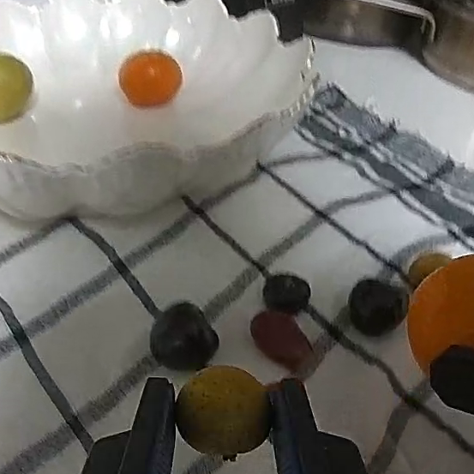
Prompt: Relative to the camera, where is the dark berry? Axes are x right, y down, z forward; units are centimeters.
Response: (3.0, 1.5, 24.5)

